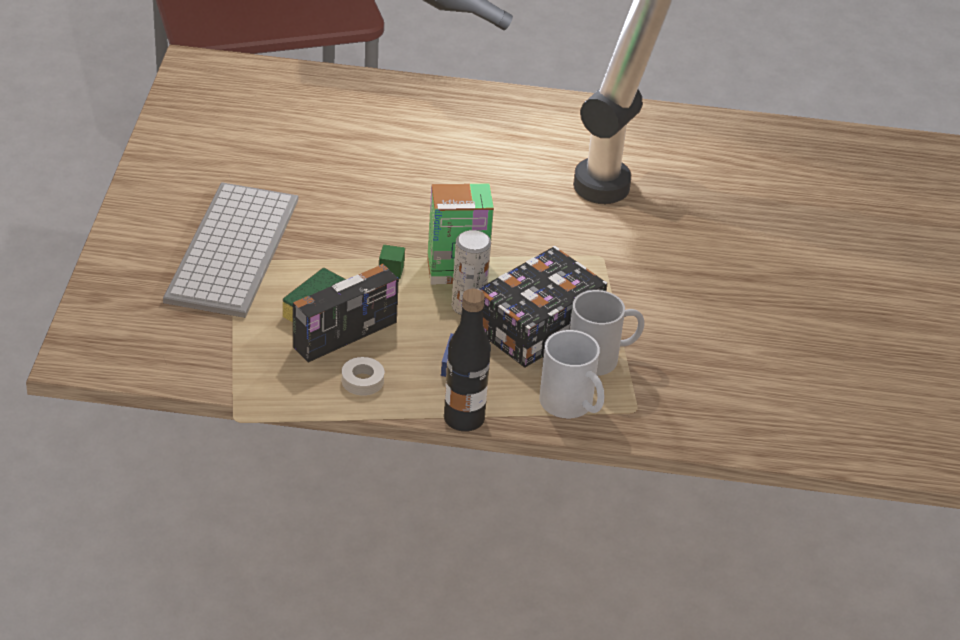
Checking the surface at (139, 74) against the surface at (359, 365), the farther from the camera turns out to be the surface at (139, 74).
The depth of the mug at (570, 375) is 2.8 m.
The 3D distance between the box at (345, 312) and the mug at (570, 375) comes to 0.4 m.
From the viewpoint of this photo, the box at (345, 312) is 2.9 m away.
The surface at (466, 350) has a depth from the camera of 2.7 m.
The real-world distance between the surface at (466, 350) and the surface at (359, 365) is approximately 0.2 m.
